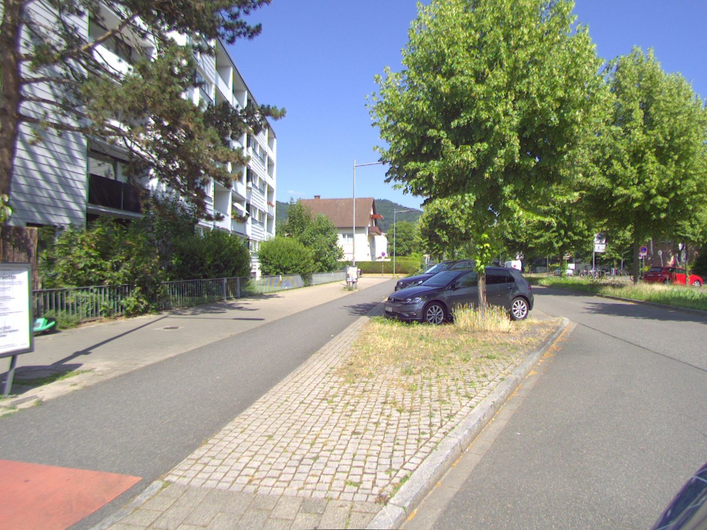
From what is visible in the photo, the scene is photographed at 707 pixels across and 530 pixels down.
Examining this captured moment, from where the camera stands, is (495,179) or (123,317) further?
(123,317)

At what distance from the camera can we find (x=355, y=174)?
2579 centimetres

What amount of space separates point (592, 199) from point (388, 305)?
12300mm

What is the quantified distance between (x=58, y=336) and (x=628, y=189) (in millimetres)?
18792

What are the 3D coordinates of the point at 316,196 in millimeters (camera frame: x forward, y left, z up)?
(71838, 6119, 10806)

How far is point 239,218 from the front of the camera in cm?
3049

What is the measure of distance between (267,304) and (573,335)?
9306 millimetres

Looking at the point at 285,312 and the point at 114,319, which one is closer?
the point at 114,319

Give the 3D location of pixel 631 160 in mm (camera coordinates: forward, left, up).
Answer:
(17312, -11020, 4006)

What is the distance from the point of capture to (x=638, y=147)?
17.0 m

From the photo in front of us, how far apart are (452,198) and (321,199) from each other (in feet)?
208

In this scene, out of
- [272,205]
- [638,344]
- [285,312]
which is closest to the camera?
[638,344]

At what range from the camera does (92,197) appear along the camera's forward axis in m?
17.1

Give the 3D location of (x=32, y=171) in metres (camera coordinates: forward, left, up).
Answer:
(14.52, 10.63, 3.00)

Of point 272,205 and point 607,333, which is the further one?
point 272,205

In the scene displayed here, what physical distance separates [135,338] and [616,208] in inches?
738

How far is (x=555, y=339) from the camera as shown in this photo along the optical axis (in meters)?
8.33

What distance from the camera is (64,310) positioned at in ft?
30.4

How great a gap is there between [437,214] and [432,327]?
11.3 metres

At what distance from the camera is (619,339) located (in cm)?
854

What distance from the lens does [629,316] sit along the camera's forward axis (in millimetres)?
12157

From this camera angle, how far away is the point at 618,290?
18551 millimetres

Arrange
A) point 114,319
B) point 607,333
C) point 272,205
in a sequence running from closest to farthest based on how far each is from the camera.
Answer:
point 607,333 < point 114,319 < point 272,205
